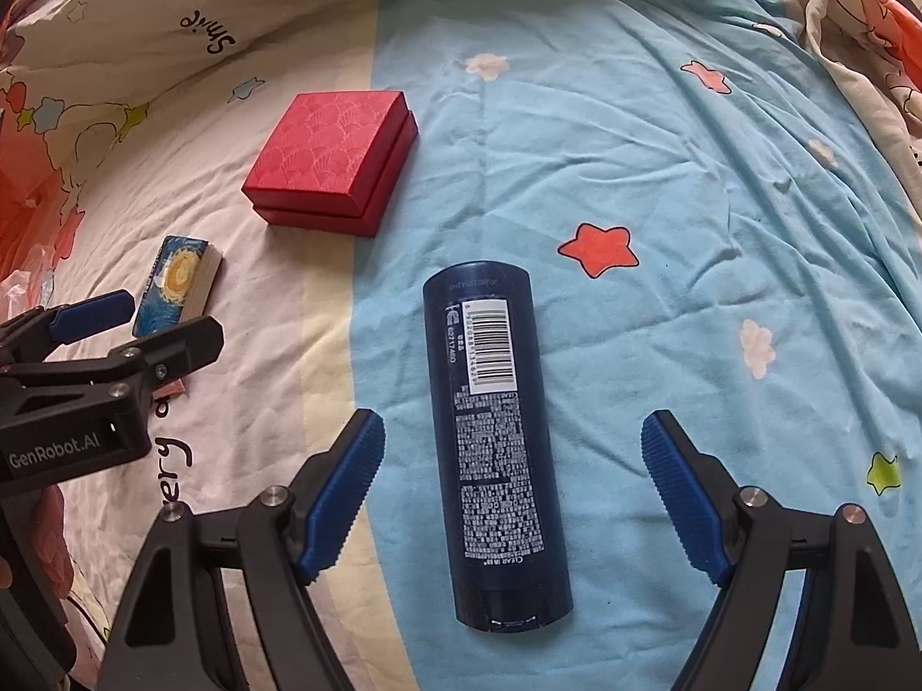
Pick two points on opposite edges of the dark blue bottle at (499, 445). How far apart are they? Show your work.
True size ≈ 3.8 cm
Edges: (437, 454), (548, 439)
Size in pixels = √((548 − 437)² + (454 − 439)²) = 112 px
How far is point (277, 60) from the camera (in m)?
0.23
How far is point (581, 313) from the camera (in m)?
0.16
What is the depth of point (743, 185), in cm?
17.7
